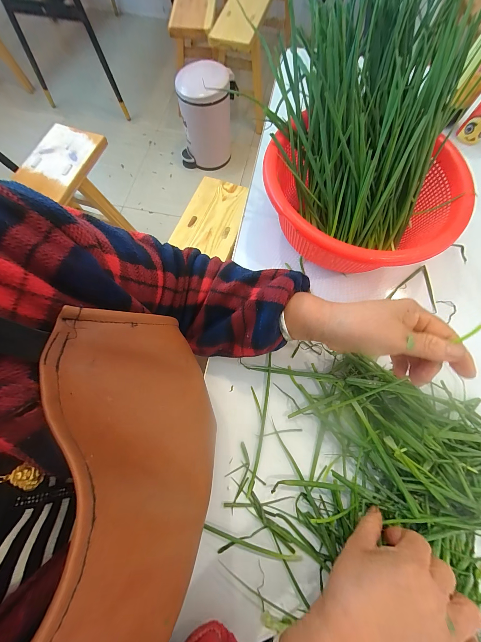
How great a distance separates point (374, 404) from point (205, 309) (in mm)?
252

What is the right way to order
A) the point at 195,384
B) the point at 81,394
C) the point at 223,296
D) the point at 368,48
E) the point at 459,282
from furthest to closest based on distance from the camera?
the point at 459,282 → the point at 368,48 → the point at 223,296 → the point at 195,384 → the point at 81,394

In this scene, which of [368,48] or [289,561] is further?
[368,48]

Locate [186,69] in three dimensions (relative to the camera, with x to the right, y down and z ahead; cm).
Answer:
(-24.5, -113.4, 110.3)

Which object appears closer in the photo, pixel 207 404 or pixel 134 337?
pixel 134 337

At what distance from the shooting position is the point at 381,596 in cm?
20.0

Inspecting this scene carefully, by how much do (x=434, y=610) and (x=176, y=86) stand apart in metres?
1.717

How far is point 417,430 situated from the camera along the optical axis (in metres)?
0.303

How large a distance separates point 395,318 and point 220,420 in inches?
9.70

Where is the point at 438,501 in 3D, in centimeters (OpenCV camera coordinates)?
(23.2, 21.2, 28.7)

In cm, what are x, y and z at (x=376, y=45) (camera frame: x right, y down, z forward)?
(18.4, -37.4, 33.3)

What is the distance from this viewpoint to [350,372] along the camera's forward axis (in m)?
0.338

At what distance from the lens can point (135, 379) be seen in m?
0.205

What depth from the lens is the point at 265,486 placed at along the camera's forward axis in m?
0.311

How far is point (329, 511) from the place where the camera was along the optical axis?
29.9 cm

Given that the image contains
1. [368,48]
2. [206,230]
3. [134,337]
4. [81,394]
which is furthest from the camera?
[206,230]

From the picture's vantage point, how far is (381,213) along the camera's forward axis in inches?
14.20

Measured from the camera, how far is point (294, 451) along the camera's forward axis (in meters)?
0.325

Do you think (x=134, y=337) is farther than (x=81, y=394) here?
Yes

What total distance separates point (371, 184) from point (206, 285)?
0.918 ft

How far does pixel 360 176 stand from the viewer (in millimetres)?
343

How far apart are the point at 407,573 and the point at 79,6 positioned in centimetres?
258.0

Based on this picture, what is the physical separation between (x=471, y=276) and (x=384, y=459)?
0.345m
